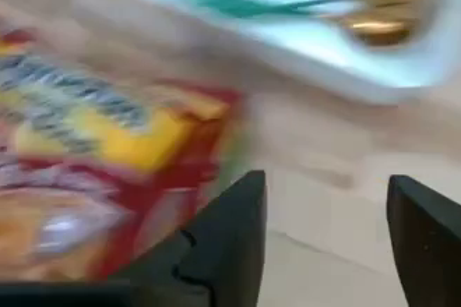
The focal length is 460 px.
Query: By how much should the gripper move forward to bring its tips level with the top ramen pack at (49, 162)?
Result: Roughly 86 millimetres.
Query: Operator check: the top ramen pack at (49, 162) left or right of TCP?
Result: The answer is left.
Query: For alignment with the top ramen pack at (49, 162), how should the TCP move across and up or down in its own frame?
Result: It's 117 millimetres left and 35 millimetres down in the gripper's frame.
